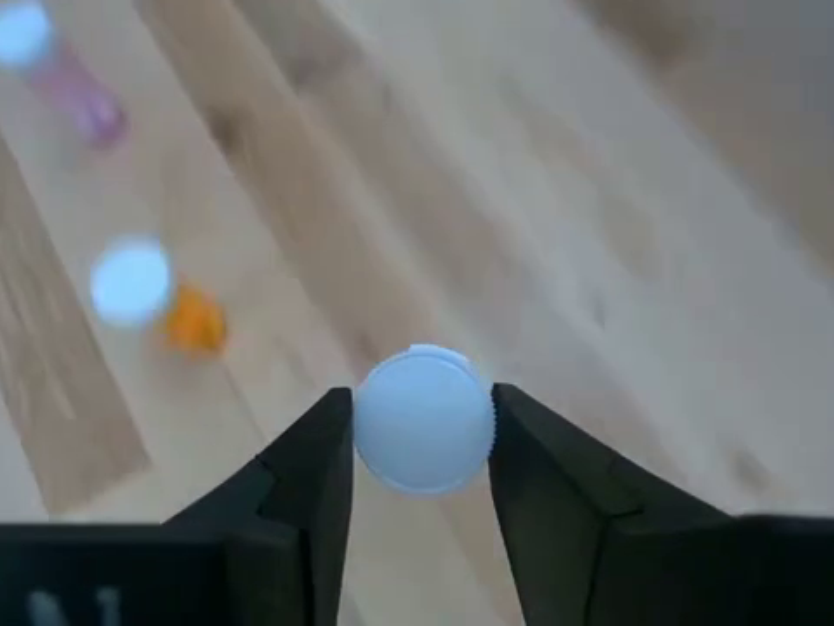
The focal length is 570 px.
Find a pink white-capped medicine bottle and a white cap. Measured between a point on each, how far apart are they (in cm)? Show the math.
Pink white-capped medicine bottle: pixel (28, 51), depth ≈ 20.7 cm
White cap: pixel (421, 397), depth ≈ 10.1 cm
Offset across the image ≈ 17.5 cm
Depth offset = 20.7 − 10.1 = 10.6 cm
Total distance = √(offset across the image² + depth offset²) = √(17.5² + 10.6²) = 20.5 cm
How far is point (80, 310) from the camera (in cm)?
24.4
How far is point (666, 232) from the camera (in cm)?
22.6
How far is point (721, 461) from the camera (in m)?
0.202
